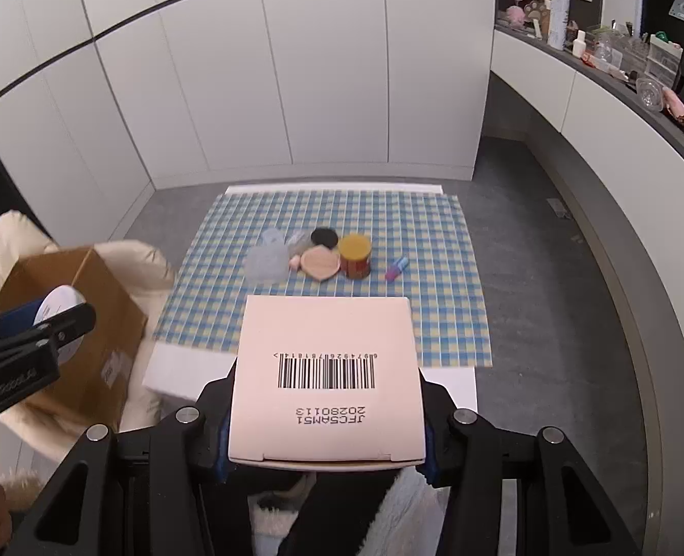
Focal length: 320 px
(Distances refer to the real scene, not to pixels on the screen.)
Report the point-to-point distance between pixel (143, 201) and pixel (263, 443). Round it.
The 3D distance between pixel (143, 201) and pixel (263, 443) comes to 190 centimeters.
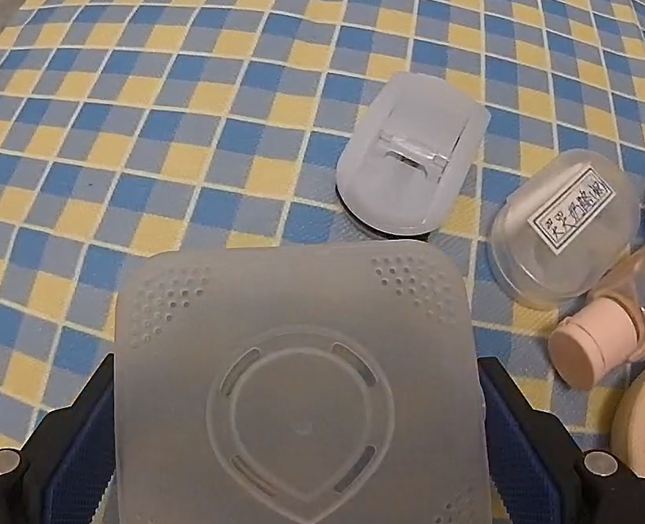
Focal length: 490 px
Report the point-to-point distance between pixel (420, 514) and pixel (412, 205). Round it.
The 3D distance between pixel (420, 514) and pixel (412, 205) comes to 9 centimeters.
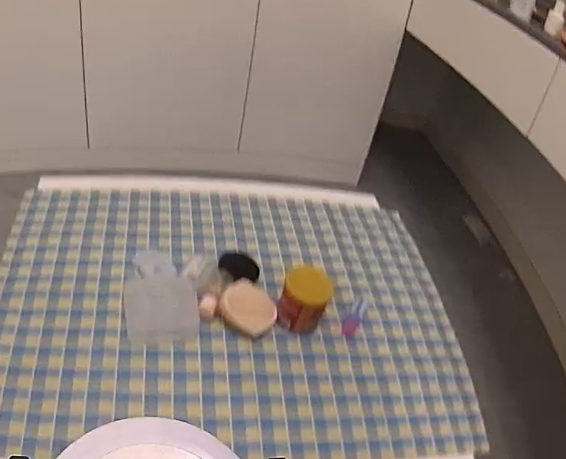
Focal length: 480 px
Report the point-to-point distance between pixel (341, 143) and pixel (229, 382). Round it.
The 3D distance between pixel (341, 143) and pixel (229, 382) comes to 122 centimeters.
